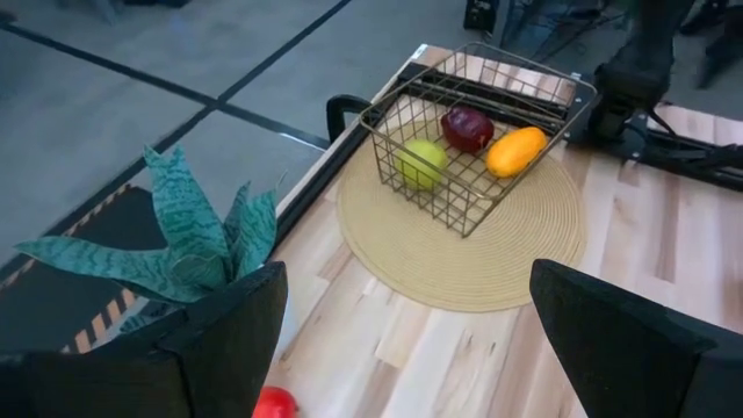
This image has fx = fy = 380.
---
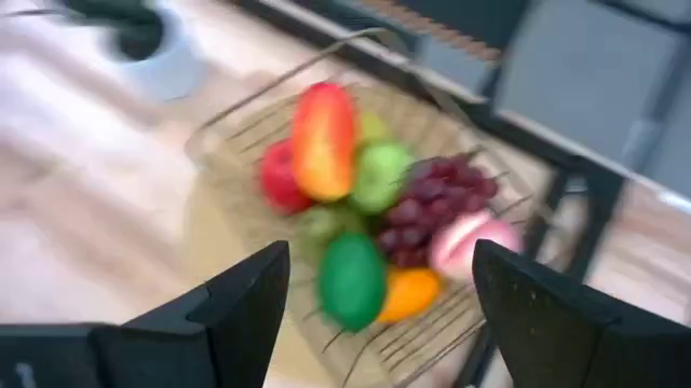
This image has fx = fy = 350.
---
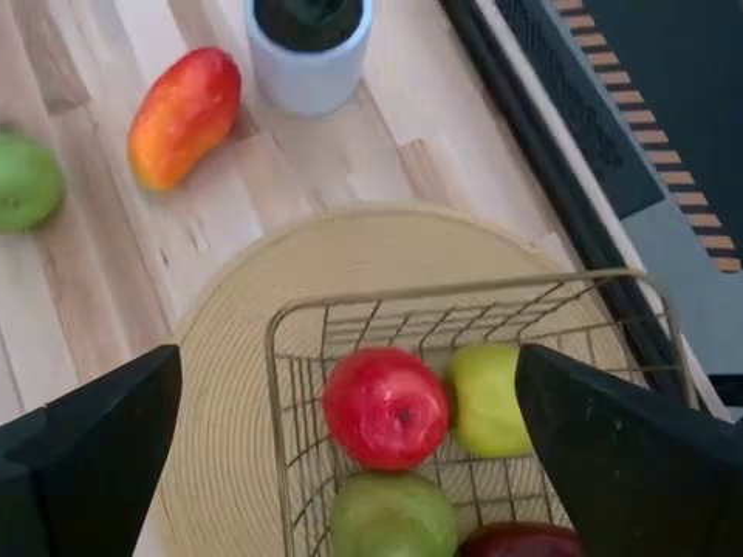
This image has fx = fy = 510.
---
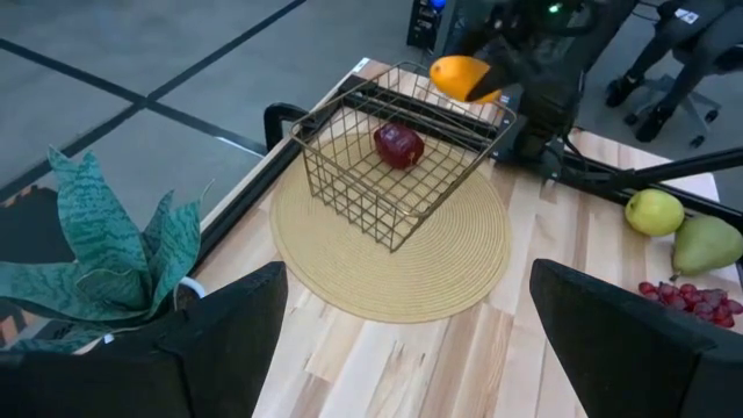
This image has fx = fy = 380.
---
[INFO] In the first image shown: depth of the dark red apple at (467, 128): 59 cm.
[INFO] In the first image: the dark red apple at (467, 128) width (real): 8 cm.
